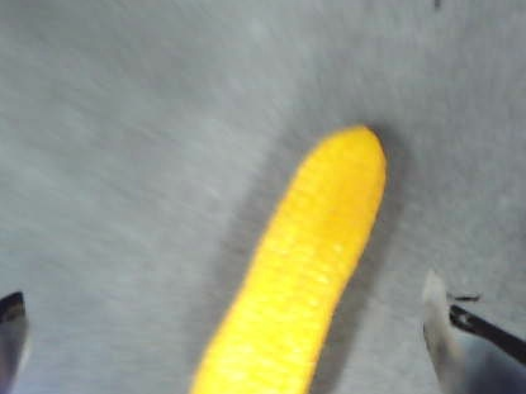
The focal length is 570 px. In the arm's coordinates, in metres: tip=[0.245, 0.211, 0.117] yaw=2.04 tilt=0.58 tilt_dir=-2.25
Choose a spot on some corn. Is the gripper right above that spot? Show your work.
Corn: pixel (256, 368)
Spot straight below the gripper: (283, 301)
Gap right in the picture ≈ -0.010 m
Gap up in the picture ≈ -0.024 m
Picture right, in the arm's axes = (cos(yaw), sin(yaw)) = (cos(2.04), sin(2.04)) = (-0.452, 0.892)
Picture up, in the arm's axes = (-sin(yaw), cos(yaw)) = (-0.892, -0.452)
Move = gap right * picture right + gap up * picture up = -0.010 * (-0.452, 0.892) + (-0.024) * (-0.892, -0.452) = (0.026, 0.002) m
Target = tip + move = (0.245, 0.211) + (0.026, 0.002) = (0.271, 0.213) m
Distance to move = sqrt(0.026^2 + 0.002^2) = 0.026 m
Lined up (within 0.02 m)? 0.026 >= 0.02, so no
